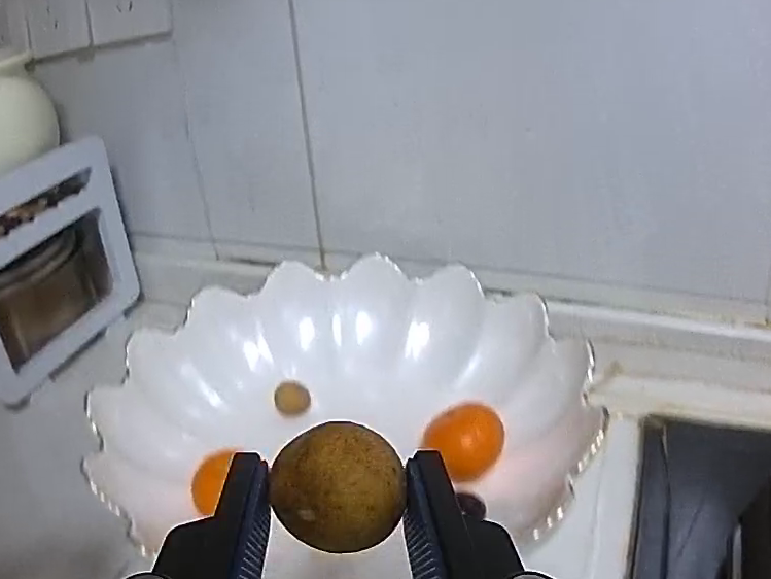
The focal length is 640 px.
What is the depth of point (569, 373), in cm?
34.3
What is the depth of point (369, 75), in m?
0.414
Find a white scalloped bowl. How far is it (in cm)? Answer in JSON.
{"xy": [386, 350], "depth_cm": 44.0}
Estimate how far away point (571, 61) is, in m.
0.353
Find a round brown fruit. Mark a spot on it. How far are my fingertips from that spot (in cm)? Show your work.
Where the fingertips would meet: at (340, 473), depth ≈ 12.9 cm
Round brown fruit: at (335, 480), depth ≈ 11.2 cm
Ahead = object depth − fingertip depth = 11.2 − 12.9 = -1.7 cm
Right of the fingertips ≈ -0.1 cm
Down from the fingertips ≈ -0.3 cm
Distance = √(ahead² + right² + down²) = √((-1.7)² + (-0.1)² + (-0.3)²) = 1.7 cm
